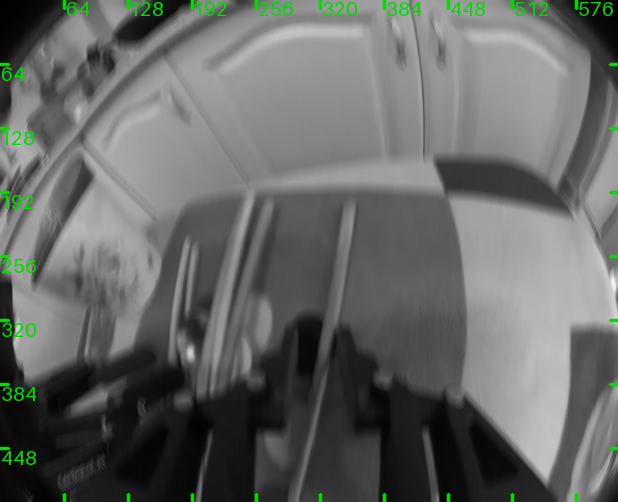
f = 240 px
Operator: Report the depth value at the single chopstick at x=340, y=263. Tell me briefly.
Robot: Around 14.3cm.
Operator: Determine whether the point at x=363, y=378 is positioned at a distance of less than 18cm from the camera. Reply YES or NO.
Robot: YES
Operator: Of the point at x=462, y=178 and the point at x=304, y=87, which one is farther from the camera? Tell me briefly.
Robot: The point at x=304, y=87 is more distant.
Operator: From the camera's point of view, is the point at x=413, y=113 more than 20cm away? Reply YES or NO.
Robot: YES
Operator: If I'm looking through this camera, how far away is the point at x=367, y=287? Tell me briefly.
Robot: About 13.5cm.
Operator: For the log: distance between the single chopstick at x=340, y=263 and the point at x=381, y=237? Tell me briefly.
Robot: roughly 3.2cm
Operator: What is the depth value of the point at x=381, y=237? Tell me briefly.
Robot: Close to 14.7cm.
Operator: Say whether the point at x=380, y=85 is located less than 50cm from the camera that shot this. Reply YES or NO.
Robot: YES
